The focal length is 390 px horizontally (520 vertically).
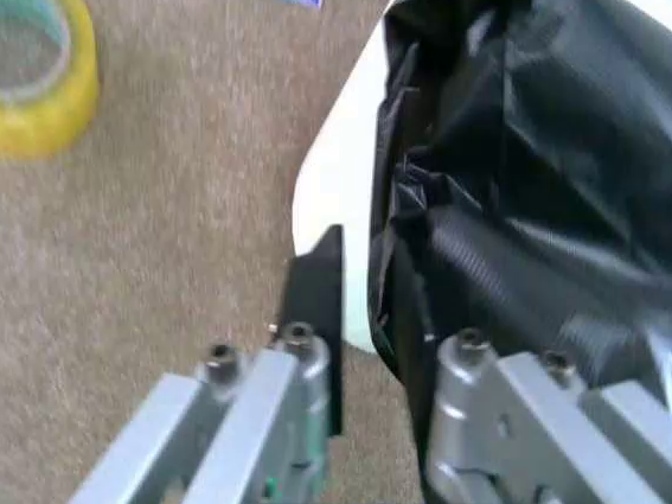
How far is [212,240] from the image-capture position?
366mm

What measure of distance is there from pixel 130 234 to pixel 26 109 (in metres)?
0.100

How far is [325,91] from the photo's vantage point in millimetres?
458

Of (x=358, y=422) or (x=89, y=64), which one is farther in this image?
(x=358, y=422)

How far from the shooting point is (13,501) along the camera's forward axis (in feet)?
0.889

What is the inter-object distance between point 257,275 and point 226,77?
16.2cm

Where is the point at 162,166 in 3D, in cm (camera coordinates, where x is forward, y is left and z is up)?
(35.7, 16.2, 6.0)

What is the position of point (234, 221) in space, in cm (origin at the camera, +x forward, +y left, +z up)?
(37.8, 10.0, 2.2)

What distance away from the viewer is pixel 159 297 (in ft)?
1.105

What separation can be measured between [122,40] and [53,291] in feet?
0.605

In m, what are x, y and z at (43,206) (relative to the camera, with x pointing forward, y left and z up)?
(0.309, 0.239, 0.028)

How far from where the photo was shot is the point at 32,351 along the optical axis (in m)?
0.290

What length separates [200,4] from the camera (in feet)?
1.320

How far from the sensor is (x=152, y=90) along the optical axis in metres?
0.365

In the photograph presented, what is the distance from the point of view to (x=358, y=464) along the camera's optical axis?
1.282 feet

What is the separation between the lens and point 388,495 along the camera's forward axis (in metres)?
0.397

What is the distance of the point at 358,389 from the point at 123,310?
0.234 meters

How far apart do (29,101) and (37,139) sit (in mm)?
24

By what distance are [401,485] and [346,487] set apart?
0.065 metres

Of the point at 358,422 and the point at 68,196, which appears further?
the point at 358,422
